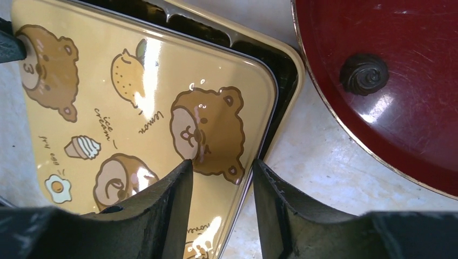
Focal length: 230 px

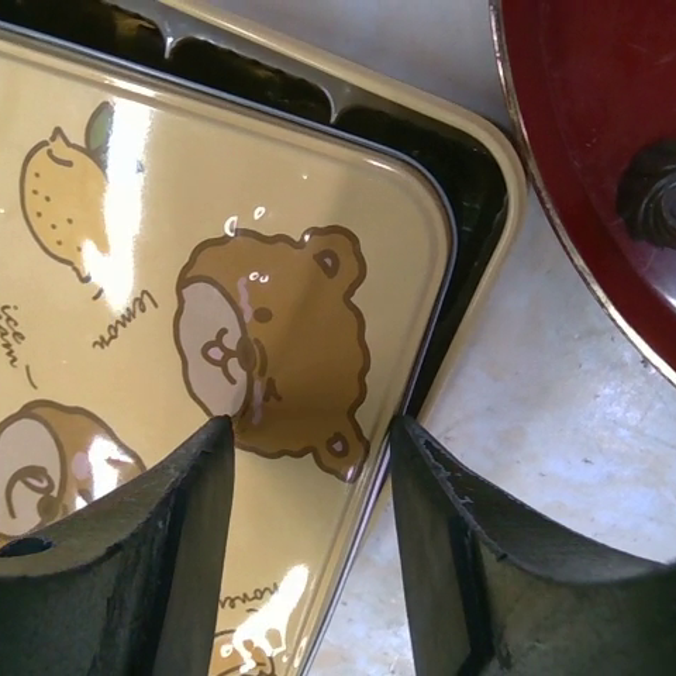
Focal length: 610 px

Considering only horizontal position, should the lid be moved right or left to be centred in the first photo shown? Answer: right
